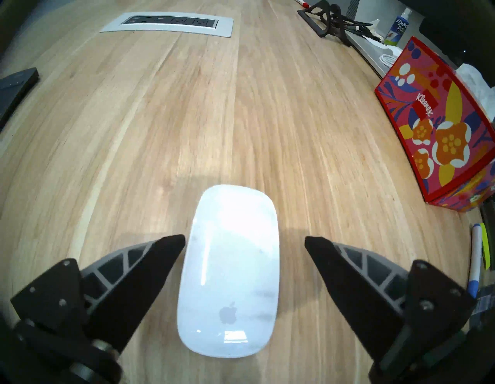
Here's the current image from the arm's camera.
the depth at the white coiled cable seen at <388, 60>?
368 millimetres.
